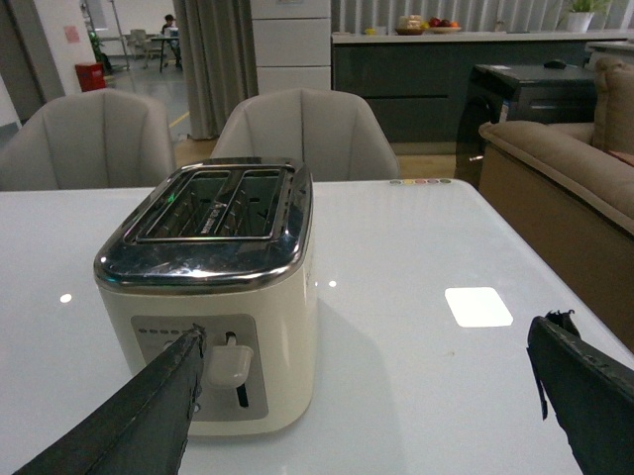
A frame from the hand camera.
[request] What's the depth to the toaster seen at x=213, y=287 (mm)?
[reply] 247 mm.
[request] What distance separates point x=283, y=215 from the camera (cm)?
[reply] It's roughly 32.1 cm from the lens.
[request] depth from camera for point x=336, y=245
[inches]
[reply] Looks like 25.3 in.
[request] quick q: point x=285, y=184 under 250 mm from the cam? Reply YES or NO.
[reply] NO.
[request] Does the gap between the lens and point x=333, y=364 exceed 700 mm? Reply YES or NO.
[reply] NO.
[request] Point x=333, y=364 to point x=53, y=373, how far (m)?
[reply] About 0.306 m, straight-line.
